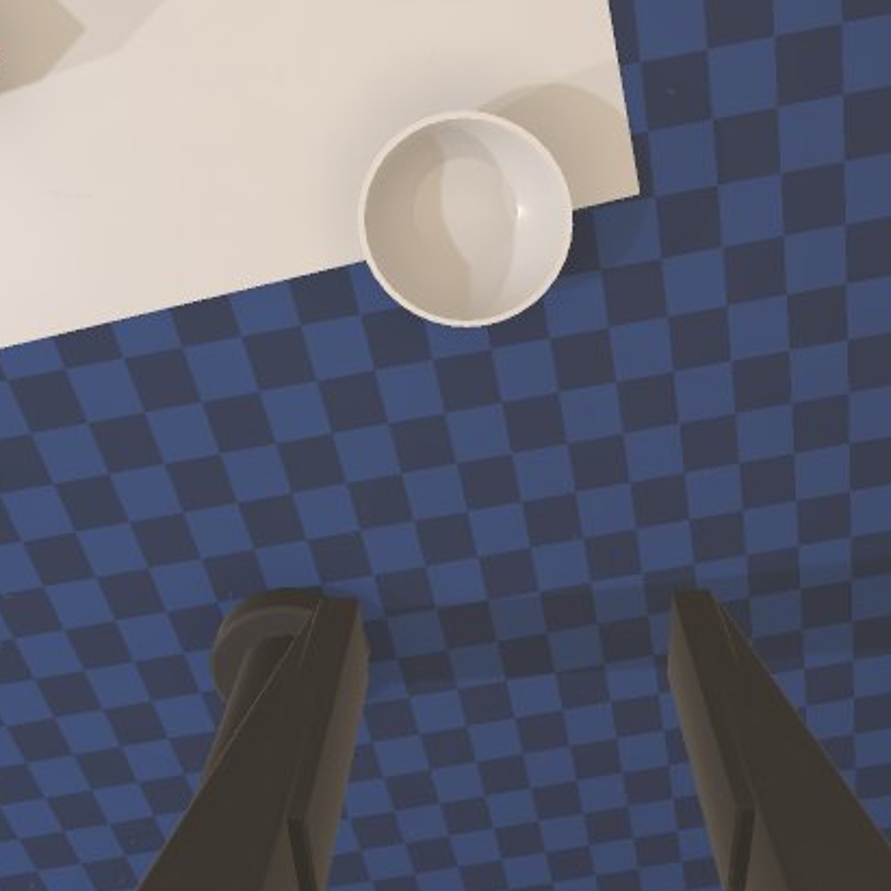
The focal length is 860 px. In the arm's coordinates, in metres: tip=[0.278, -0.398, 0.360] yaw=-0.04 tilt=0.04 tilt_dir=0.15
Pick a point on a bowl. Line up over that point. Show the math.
Bowl: pixel (465, 217)
Where the gripper would land: (484, 244)
Error right in the image ≈ -0.010 m
Error up in the image ≈ 0.014 m
Image right, in the arm's axes = (cos(yaw), sin(yaw)) = (cos(-0.04), sin(-0.04)) = (0.999, -0.040)
Image up, in the arm's axes = (-sin(yaw), cos(yaw)) = (0.040, 0.999)
Move = error right × image right + error up × image up = -0.010 × (0.999, -0.040) + 0.014 × (0.040, 0.999) = (-0.009, 0.014) m
New position = tip + move = (0.278, -0.398) + (-0.009, 0.014) = (0.269, -0.384) m
Distance to move = √((-0.009)² + 0.014²) = 0.017 m
Already lined up (within 0.02 m)? 0.017 < 0.02, so yes
